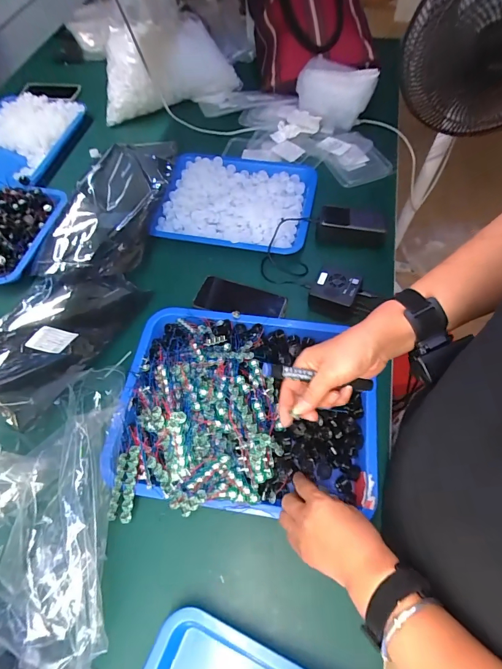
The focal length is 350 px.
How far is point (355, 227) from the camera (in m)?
0.671
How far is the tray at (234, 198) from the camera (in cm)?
73.9
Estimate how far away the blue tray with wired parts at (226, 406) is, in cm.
51.9
